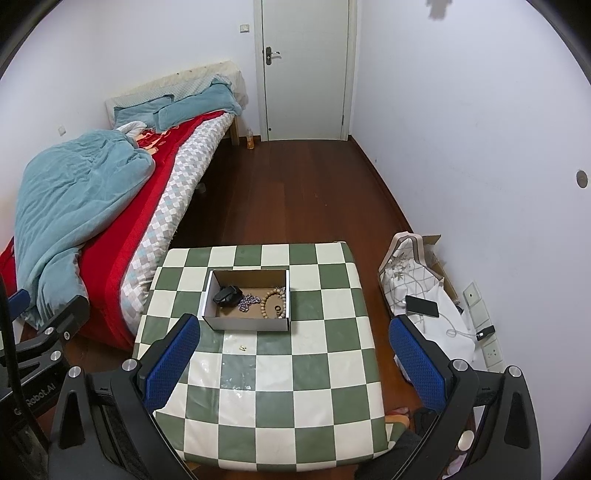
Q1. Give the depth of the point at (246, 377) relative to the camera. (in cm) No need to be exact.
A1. It's about 42 centimeters away.

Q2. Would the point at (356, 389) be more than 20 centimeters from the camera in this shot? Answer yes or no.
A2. Yes

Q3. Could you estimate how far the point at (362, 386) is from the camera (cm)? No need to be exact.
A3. 40 centimeters from the camera.

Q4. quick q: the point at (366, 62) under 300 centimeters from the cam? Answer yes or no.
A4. Yes

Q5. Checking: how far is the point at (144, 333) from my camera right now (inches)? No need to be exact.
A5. The point at (144, 333) sits about 18 inches away.

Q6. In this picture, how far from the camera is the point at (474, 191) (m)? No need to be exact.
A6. Roughly 0.68 meters from the viewpoint.

